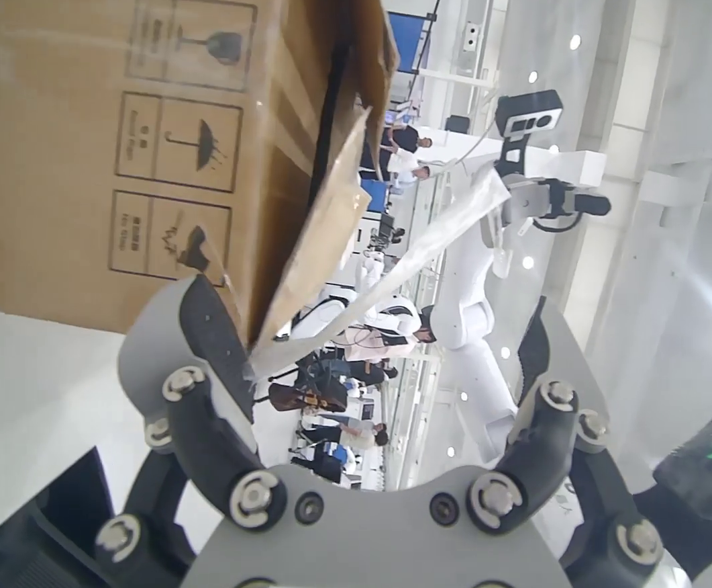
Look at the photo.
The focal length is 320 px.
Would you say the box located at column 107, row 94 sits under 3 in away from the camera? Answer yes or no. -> no
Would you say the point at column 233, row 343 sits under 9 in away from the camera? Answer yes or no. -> yes
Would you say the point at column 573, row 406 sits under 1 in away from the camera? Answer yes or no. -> no
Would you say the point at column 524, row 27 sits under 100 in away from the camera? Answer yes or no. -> no
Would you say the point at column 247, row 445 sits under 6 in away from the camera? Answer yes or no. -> yes
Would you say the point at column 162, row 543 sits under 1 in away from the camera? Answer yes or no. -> no
